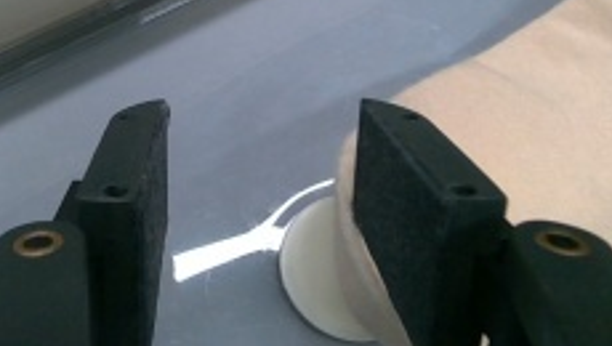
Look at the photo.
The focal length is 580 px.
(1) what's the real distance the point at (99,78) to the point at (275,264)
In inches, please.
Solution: Estimated: 2.9 in.
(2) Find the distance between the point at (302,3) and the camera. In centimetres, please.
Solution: Its depth is about 18.1 cm.
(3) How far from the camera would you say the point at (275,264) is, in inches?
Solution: About 5.8 in.
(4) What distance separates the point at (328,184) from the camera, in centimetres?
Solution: 15.9 cm or so.
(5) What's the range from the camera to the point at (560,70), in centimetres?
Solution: Around 15.7 cm.
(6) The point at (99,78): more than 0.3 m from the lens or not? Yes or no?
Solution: No.
